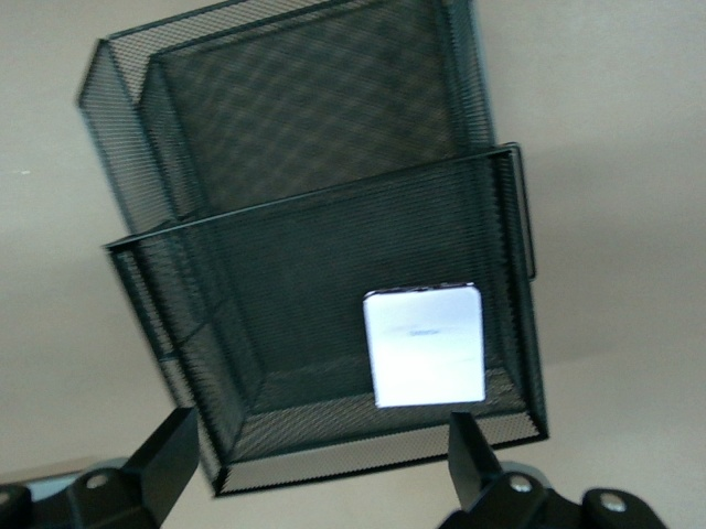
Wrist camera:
- Does the pale square surpass 20 cm in width?
- no
- Between the pale square @ x=425, y=346 and the tray @ x=199, y=332, how far is it? I need it in centimeters.
- about 18.3 cm
- Is the tray or is the pale square the farther one from the camera?
- the tray
